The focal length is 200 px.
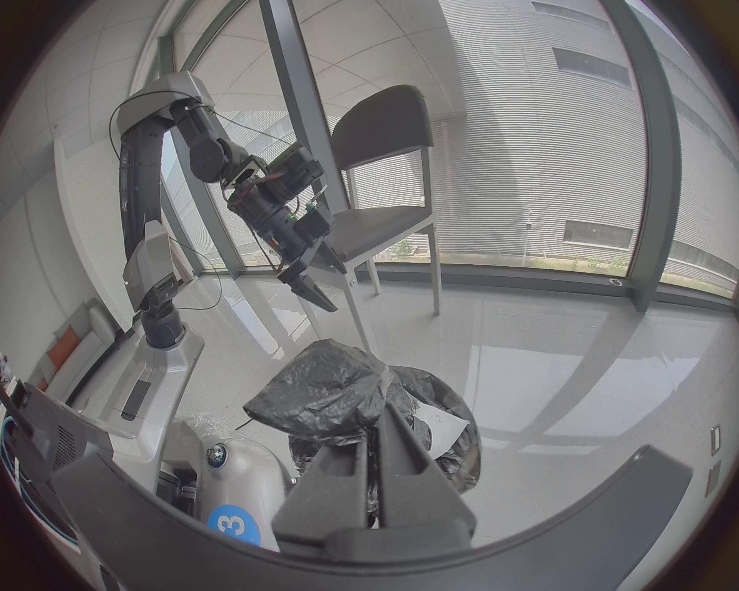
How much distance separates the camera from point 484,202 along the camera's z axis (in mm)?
726

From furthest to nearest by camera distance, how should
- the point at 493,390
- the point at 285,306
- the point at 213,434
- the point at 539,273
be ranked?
the point at 285,306
the point at 539,273
the point at 493,390
the point at 213,434

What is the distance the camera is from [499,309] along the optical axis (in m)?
0.707

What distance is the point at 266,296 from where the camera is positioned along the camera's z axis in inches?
50.00

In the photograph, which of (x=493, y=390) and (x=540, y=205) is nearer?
(x=493, y=390)

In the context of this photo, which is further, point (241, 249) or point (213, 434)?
point (241, 249)

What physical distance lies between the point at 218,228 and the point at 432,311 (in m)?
2.022

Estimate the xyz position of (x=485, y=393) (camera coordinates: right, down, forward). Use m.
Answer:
(0.330, 0.277, 0.478)

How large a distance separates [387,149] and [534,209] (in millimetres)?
642

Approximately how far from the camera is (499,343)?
23.26 inches

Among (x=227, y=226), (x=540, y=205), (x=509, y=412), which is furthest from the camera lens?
(x=227, y=226)

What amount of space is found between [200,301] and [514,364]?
7.547 ft

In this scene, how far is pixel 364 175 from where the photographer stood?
0.875 meters

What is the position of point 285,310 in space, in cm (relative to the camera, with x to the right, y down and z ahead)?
(-47.8, 8.5, 108.0)

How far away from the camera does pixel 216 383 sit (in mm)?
725

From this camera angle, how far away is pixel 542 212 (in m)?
0.621

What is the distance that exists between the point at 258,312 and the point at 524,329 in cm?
134.2

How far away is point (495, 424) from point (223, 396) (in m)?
0.981

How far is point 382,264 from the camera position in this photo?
1095mm

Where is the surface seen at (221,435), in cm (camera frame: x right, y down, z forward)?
(-30.2, 28.7, 29.4)

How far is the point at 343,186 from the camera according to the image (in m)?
0.929

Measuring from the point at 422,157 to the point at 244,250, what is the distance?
1794mm

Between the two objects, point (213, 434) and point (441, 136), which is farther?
point (441, 136)
